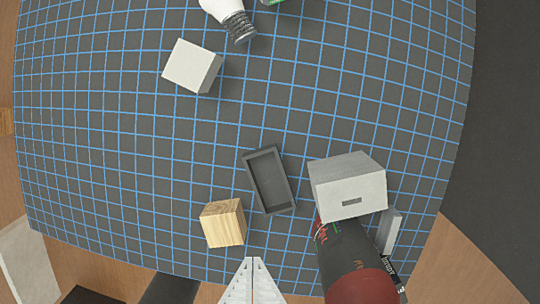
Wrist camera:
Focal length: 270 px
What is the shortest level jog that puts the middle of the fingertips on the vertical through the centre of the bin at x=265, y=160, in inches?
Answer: 0.4 inches
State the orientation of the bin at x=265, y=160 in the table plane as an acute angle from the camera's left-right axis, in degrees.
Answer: 71°
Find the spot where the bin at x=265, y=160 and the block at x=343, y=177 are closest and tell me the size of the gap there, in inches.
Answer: 0.8 inches
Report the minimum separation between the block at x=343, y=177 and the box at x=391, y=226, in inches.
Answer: 1.6 inches
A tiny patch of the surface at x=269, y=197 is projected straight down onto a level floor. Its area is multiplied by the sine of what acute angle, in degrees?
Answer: 89°
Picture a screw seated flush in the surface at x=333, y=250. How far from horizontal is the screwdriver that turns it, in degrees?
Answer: 0°
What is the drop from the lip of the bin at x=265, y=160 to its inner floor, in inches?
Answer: 0.6 inches
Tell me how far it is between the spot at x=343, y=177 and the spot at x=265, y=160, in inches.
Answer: 3.7 inches
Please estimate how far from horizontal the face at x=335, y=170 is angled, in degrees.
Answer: 90°
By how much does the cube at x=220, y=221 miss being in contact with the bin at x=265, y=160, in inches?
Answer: 0.9 inches
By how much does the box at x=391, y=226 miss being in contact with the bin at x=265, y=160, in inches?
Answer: 4.3 inches
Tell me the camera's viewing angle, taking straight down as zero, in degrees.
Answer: 14°
